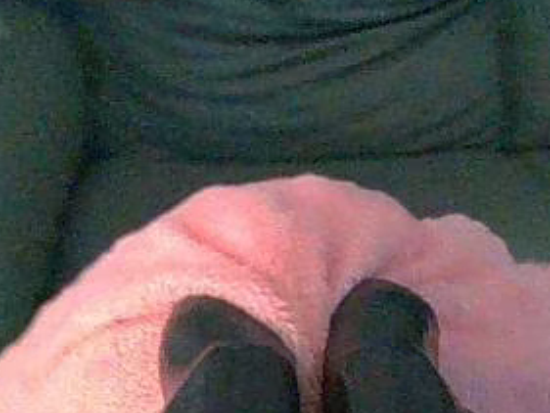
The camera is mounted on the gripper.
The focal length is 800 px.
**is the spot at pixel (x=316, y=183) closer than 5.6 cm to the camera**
No

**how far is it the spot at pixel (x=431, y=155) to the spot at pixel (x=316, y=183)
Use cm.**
About 82.3 cm

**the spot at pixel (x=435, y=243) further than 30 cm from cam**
No

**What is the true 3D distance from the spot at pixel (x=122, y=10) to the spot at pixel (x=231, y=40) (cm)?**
About 12.4 cm

